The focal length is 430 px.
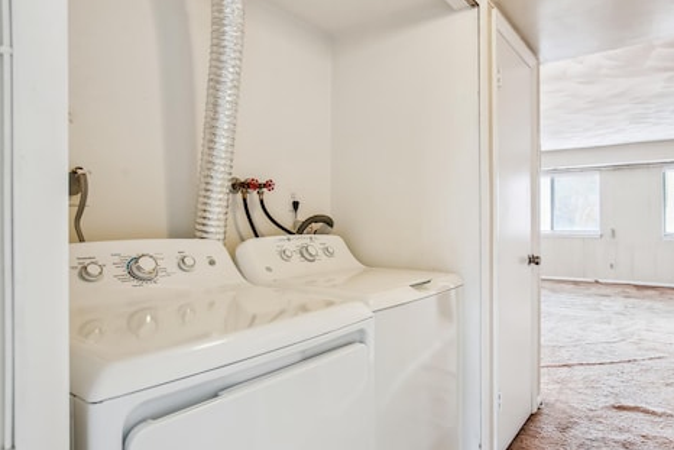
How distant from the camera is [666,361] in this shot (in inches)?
119

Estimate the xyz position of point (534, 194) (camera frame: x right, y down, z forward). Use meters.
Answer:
(1.15, -0.18, 2.36)

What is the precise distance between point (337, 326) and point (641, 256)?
24.2 ft

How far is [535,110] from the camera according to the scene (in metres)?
2.37

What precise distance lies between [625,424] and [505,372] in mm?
833

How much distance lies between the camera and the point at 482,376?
1726mm

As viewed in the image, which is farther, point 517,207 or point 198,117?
point 517,207

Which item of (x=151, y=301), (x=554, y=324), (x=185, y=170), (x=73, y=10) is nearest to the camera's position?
(x=151, y=301)

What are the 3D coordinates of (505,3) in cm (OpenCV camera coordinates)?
(76, -99, 183)

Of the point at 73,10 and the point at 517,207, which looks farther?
the point at 517,207

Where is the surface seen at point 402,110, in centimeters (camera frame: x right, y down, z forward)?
(31, -52, 192)

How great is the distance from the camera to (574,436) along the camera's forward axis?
204 cm

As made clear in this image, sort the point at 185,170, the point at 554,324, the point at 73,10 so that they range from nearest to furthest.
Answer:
the point at 73,10, the point at 185,170, the point at 554,324

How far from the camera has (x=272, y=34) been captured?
194cm

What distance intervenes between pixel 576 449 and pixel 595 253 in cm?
603

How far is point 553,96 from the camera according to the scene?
12.8 ft

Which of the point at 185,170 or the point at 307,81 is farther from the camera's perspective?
the point at 307,81

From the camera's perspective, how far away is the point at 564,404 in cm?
241

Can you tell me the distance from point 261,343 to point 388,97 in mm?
1469

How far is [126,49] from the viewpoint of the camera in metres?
1.49

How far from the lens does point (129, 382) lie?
0.65 metres

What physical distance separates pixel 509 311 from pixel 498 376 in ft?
1.10

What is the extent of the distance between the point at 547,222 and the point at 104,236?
7.58m
